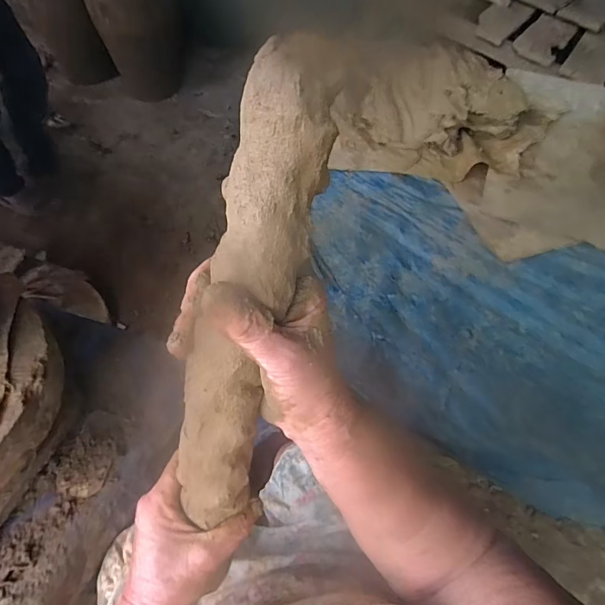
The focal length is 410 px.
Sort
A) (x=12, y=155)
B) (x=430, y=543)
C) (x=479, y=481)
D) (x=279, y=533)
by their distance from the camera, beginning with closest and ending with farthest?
(x=430, y=543)
(x=279, y=533)
(x=479, y=481)
(x=12, y=155)

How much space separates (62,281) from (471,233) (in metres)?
1.151

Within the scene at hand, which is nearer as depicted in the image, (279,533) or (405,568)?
(405,568)

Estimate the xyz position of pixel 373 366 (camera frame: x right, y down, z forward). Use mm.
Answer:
(178, 159, 1028)

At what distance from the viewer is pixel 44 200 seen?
158.5 cm

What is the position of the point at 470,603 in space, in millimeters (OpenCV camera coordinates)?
(101, 181, 248)

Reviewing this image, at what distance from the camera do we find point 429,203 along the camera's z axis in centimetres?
66.1

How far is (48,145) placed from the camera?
156.4cm

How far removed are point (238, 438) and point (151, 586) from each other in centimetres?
12.7

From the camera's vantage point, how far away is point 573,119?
0.729 m

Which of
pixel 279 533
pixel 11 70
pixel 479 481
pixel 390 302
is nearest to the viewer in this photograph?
pixel 279 533

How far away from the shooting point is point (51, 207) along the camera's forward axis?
1.568m

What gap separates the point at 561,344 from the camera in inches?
26.10

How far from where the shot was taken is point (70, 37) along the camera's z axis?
2195 millimetres

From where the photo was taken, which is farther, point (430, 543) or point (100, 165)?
point (100, 165)

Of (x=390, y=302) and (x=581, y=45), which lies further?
(x=581, y=45)

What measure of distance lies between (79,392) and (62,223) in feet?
3.589

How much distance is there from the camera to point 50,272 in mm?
1223

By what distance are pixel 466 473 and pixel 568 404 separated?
388 mm

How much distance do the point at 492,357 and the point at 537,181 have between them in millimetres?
323

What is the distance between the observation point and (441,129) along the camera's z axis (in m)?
0.650

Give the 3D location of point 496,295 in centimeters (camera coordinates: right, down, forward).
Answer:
(32.2, -1.2, 68.3)

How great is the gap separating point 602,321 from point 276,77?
0.651m
